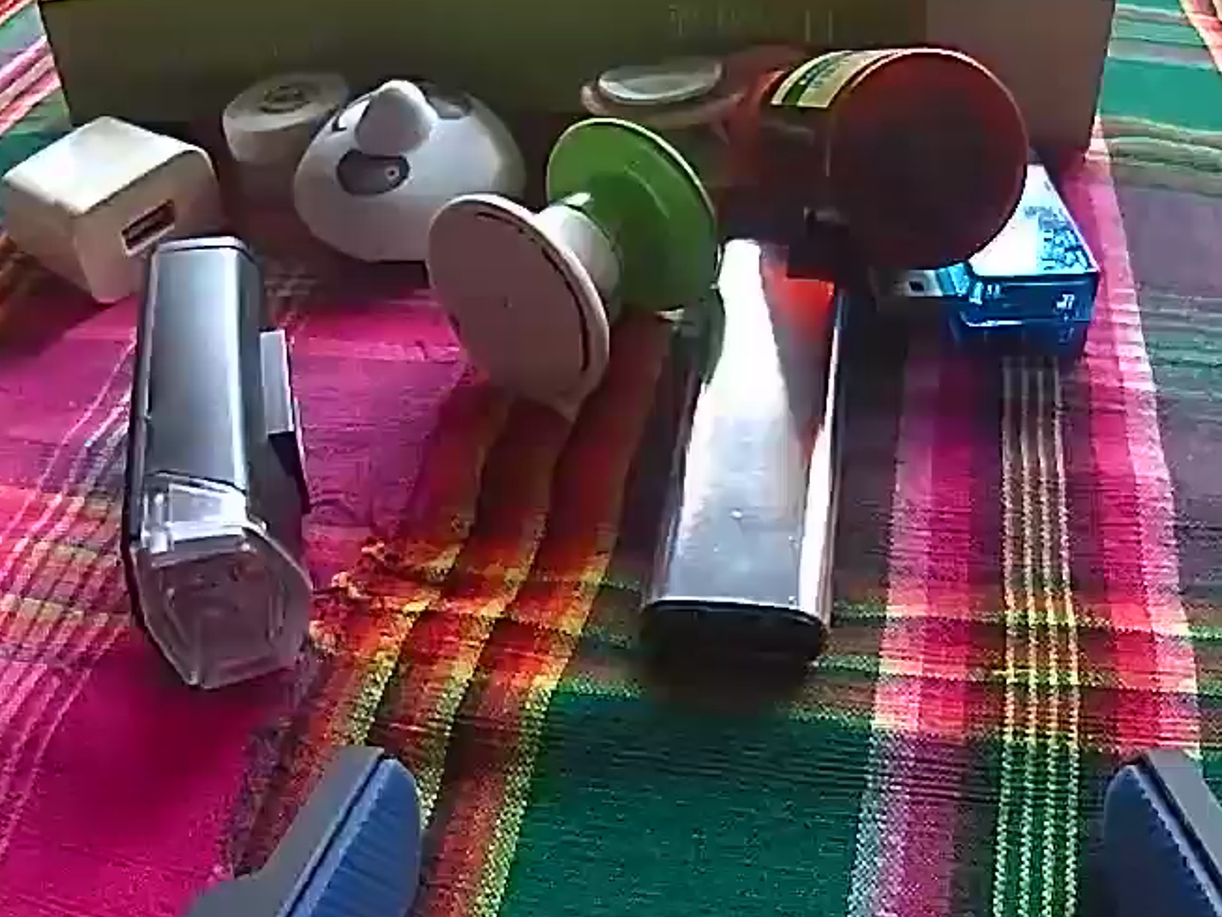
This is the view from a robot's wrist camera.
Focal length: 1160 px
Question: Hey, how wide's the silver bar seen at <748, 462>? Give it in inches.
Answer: 0.8 inches

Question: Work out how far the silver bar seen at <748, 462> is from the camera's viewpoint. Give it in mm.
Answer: 147 millimetres

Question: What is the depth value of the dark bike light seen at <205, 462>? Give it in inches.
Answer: 4.9 inches

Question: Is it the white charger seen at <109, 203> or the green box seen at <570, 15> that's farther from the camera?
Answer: The green box

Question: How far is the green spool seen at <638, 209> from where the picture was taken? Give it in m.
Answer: 0.170 metres

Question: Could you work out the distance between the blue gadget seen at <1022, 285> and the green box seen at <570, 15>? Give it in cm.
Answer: 10.8 centimetres

